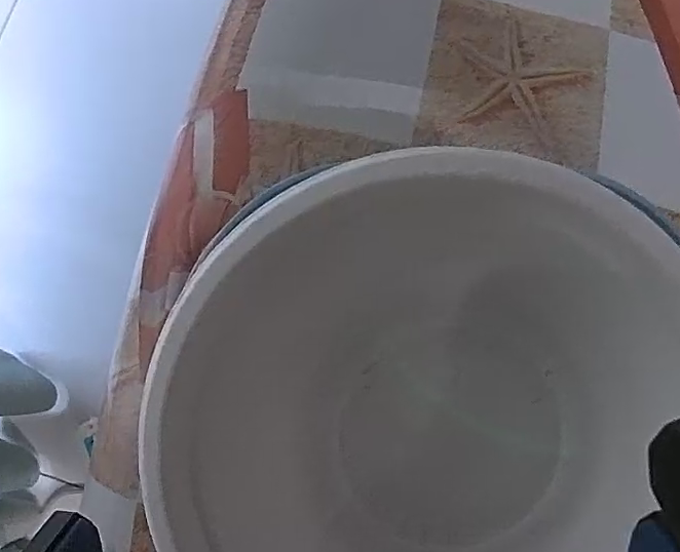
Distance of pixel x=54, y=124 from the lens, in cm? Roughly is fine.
88 cm.
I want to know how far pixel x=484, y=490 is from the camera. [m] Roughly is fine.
0.16 m.
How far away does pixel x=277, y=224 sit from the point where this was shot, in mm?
137 mm.
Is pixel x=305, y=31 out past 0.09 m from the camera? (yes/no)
Yes.
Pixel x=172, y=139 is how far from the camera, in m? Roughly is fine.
0.84 m.
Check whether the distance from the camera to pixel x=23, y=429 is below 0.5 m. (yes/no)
No.
